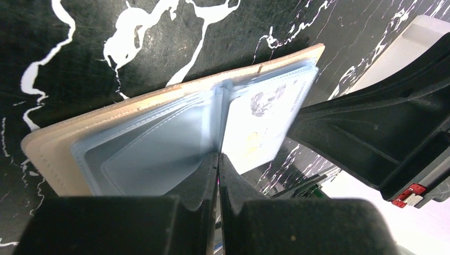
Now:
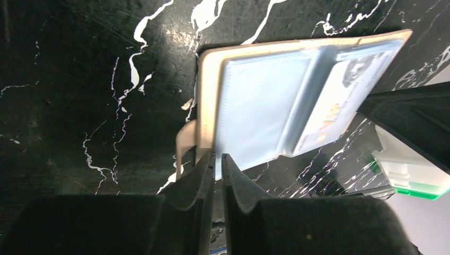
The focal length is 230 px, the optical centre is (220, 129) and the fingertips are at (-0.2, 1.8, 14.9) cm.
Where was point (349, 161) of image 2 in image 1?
[305, 153]
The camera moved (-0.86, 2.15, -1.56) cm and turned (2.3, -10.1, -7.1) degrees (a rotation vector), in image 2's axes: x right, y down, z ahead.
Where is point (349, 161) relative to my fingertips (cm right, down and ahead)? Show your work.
Match in image 1: (305, 153)
Lens distortion: small
Corrected for the turn = (305, 153) rotated by (-2.3, 10.1, 7.1) degrees = (351, 179)
Shift in y = 179 - 161 = 18 px
Pixels from centre = 179 - 129 = 50 px
Depth = (focal length · move down - pixels from centre · move ahead) / shift = (230 · 2.15 - 50 · (-1.56)) / 18 = (494.5 - (-78)) / 18 = 572.5 / 18 = 31.8 cm
Right of the camera ≈ 18.0 cm
Down from the camera ≈ 4.4 cm
From the fingertips = (right, down, depth) - fingertips = (18.0, 4.4, 31.8) - (-0.2, 1.8, 14.9) = (18.2, 2.6, 16.9) cm
Would the fingertips close on that exact spot? no
